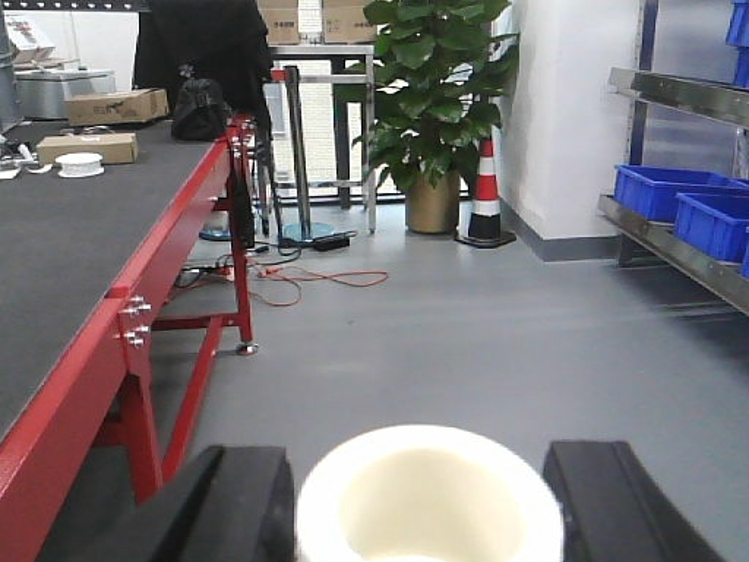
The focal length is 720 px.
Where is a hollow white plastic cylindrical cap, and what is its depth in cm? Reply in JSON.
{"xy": [429, 526], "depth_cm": 10.7}
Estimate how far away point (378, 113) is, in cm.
334.6
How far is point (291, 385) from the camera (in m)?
2.270
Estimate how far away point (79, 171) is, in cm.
168.9
